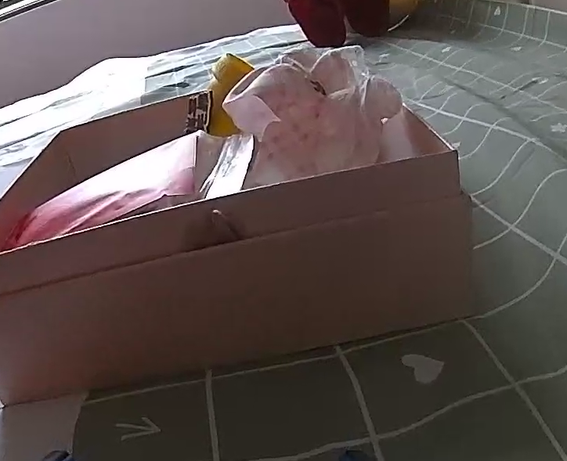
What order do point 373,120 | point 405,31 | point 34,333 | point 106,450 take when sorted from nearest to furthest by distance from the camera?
point 106,450 → point 34,333 → point 373,120 → point 405,31

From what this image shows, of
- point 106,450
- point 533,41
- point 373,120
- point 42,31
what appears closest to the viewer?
point 106,450

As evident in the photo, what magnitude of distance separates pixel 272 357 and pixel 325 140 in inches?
3.49

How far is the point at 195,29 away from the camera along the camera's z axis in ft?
6.785

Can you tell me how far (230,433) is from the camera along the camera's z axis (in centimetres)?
17.2

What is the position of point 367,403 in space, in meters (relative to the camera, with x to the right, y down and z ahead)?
(0.027, 0.052, 0.173)

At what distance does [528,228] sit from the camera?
241mm

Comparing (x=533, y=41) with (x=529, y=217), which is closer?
(x=529, y=217)

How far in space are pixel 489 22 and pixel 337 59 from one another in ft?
1.953

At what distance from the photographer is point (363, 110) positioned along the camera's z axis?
0.230 metres

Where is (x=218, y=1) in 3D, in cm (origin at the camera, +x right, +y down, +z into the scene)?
(-21.6, -86.0, 204.8)

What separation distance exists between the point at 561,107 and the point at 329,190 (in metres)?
0.300

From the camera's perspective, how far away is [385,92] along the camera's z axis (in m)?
0.234

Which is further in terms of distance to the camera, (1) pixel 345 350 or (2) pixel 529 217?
(2) pixel 529 217

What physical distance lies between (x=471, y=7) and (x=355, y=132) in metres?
0.674

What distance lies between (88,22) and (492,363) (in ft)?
7.028

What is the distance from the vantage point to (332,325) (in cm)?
20.5

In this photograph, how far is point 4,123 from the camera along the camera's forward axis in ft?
3.044

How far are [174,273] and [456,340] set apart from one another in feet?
0.324

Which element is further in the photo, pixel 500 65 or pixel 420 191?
pixel 500 65

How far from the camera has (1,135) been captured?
2.693 feet

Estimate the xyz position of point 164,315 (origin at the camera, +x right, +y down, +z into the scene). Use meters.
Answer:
(-0.042, 0.029, 0.199)

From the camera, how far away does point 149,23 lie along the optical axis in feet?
6.687
